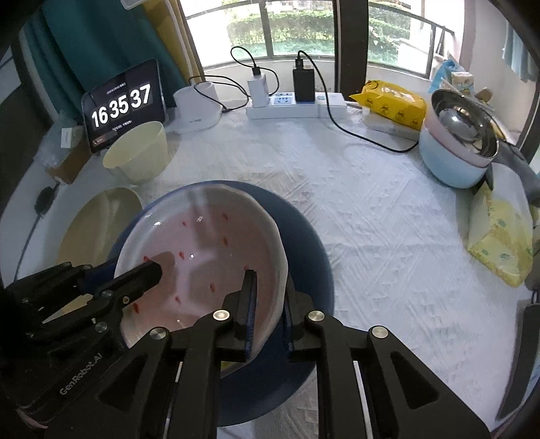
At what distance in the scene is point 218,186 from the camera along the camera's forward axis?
0.127 metres

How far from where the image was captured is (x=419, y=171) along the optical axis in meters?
0.235

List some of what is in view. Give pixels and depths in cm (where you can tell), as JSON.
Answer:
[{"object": "pale blue bowl", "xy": [449, 162]}, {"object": "blue plate", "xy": [311, 243]}, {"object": "steel bowl", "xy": [462, 128]}, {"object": "bench", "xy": [371, 216], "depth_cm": 21.0}]

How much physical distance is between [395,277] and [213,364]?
182mm

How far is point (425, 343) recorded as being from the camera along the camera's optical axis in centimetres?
12.3

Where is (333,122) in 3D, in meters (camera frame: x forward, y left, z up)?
(0.317, -0.115, 0.169)

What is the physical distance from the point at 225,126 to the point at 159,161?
0.145 meters

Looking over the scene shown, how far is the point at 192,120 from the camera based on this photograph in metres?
0.373

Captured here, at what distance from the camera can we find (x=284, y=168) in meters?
0.270

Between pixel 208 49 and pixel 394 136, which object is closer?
pixel 394 136

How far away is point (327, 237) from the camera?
0.205m

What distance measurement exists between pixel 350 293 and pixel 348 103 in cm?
36.9

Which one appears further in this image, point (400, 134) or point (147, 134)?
point (147, 134)

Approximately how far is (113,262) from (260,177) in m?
0.201

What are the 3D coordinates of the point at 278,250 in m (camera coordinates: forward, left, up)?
(0.098, -0.005, -0.014)

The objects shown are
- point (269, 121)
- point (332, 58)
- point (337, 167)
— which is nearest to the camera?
point (337, 167)

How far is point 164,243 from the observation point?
0.473 ft

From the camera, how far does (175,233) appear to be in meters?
0.146
